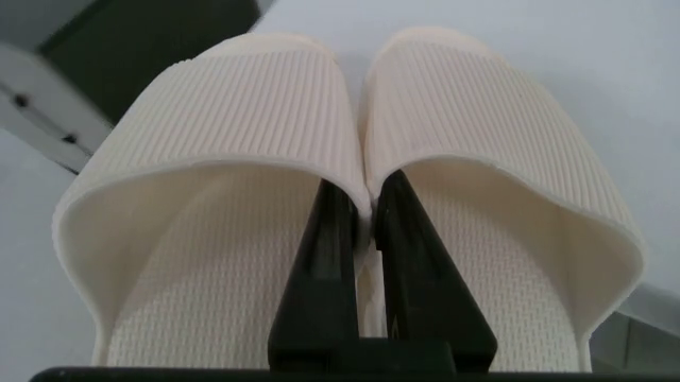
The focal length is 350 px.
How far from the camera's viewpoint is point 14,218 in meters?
1.161

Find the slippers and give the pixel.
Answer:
[266, 117]

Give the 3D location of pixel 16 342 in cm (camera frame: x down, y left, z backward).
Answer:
(43.3, 90.8, -96.5)

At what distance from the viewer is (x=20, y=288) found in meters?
1.042

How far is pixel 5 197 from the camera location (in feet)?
3.939

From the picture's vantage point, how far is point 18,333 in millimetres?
976

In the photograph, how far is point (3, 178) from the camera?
124.0cm

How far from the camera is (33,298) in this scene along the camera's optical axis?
3.362 ft

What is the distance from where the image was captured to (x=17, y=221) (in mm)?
1156

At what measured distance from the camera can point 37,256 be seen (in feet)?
3.585
